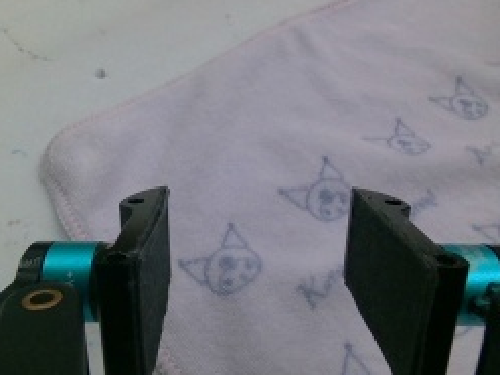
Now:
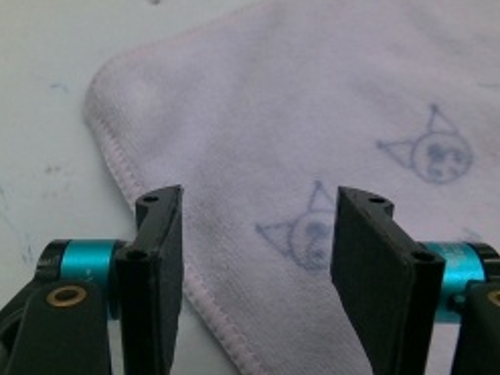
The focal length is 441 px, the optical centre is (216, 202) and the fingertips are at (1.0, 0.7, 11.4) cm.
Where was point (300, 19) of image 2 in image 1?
[220, 88]
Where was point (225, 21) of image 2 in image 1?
[159, 91]
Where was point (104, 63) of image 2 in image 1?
[57, 132]
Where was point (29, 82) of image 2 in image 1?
out of view
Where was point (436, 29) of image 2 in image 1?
[332, 92]
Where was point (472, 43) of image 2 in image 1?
[361, 103]
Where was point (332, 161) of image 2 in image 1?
[243, 206]
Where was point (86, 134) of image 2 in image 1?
[41, 192]
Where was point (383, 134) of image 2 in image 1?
[284, 183]
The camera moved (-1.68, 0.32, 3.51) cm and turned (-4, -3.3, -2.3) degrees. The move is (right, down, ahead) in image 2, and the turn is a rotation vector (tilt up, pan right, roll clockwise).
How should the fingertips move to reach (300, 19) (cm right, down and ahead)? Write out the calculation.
Match in image 1: (220, 88)
Lens distortion: small
Without the rotation = (220, 88) rotated by (4, 3.3, 2.3) degrees = (251, 55)
Disparity in x = 251 - 300 = -49 px
Pixels from centre = 251 - 216 = 35 px
Depth = (focal length * move right - pixels from centre * move ahead) / disparity = (441 * (-1.68) - 35 * 3.51) / (-49) = (-740.88 - 122.85) / (-49) = -863.73 / (-49) = 17.6 cm
Right of the camera = (x - centre x) * depth / focal length = (300 - 216) * 17.6 / 441 = 3.4 cm
Down from the camera = (y - centre y) * depth / focal length = (19 - 202) * 17.6 / 441 = -7.3 cm
From the fingertips = (right, down, depth) - fingertips = (3.4, -7.3, 17.6) - (1.0, 0.7, 11.4) = (2.4, -8.0, 6.2) cm
Is that point where the fingertips would close? no
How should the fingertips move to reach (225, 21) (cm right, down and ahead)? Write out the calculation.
Match in image 1: (159, 91)
Lens distortion: small
Without the rotation = (159, 91) rotated by (4, 3.3, 2.3) degrees = (189, 57)
Disparity in x = 189 - 225 = -36 px
Pixels from centre = 189 - 216 = -27 px
Depth = (focal length * move right - pixels from centre * move ahead) / disparity = (441 * (-1.68) - (-27) * 3.51) / (-36) = (-740.88 - (-94.77)) / (-36) = -646.11 / (-36) = 17.9 cm
Right of the camera = (x - centre x) * depth / focal length = (225 - 216) * 17.9 / 441 = 0.4 cm
Down from the camera = (y - centre y) * depth / focal length = (21 - 202) * 17.9 / 441 = -7.3 cm
From the fingertips = (right, down, depth) - fingertips = (0.4, -7.3, 17.9) - (1.0, 0.7, 11.4) = (-0.6, -8.0, 6.5) cm
Is that point where the fingertips would close? no
